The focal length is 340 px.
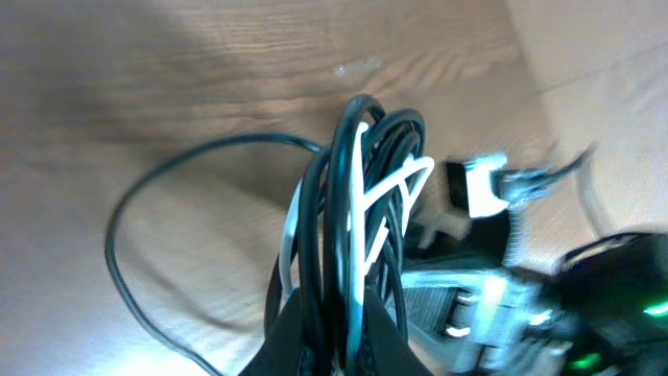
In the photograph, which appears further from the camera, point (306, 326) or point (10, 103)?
point (10, 103)

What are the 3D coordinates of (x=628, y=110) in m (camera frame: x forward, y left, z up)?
(0.640, -0.558, 0.149)

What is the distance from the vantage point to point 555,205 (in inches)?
27.05

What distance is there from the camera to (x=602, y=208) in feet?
2.380

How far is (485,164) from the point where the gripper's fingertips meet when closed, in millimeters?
161

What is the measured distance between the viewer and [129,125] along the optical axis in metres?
0.279

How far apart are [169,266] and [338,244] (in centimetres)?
24.8

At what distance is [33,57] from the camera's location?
251 mm

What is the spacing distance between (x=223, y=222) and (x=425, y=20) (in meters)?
0.461

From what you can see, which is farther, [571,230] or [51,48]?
[571,230]

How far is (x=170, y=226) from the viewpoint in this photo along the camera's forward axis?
0.282m

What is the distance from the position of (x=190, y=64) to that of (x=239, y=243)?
0.175m

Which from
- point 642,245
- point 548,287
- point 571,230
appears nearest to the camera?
point 642,245

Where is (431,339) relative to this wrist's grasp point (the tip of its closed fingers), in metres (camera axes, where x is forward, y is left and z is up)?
(0.092, -0.054, -0.050)

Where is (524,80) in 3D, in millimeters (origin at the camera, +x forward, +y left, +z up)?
(714, -398, 228)

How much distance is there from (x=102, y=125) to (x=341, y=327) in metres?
0.281

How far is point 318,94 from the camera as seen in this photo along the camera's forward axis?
0.396m

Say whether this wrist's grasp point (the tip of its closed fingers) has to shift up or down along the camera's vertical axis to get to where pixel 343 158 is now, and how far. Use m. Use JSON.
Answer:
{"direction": "up", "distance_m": 0.041}

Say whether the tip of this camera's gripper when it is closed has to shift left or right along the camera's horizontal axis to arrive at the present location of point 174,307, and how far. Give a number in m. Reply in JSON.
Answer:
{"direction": "left", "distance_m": 0.130}

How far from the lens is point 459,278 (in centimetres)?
18.4

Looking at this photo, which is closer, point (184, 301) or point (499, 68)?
point (184, 301)

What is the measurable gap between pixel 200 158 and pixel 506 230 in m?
0.255

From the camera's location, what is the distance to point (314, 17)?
415 mm

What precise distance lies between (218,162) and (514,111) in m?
0.587

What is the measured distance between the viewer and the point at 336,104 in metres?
0.408

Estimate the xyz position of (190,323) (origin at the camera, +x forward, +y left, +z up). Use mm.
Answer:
(277, 120, -111)

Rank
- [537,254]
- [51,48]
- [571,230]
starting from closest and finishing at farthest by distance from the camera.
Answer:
[51,48] → [537,254] → [571,230]
